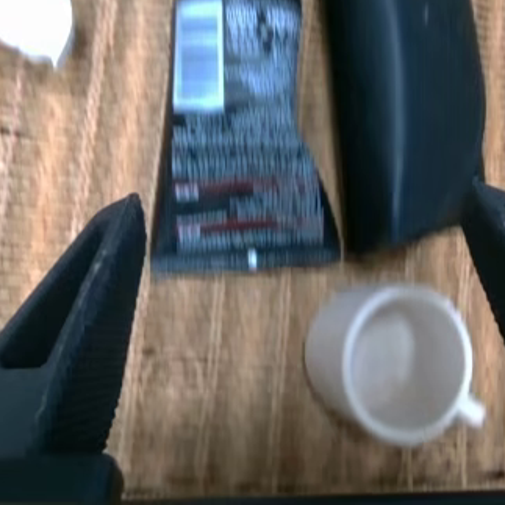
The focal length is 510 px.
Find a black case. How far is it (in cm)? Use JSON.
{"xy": [399, 83], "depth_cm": 19.4}
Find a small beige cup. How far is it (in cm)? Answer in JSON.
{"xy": [388, 365], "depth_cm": 21.0}
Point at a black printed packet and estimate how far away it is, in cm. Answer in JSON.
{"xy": [233, 177], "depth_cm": 19.2}
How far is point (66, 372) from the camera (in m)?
0.07
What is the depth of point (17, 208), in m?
0.19
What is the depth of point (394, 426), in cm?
18.2
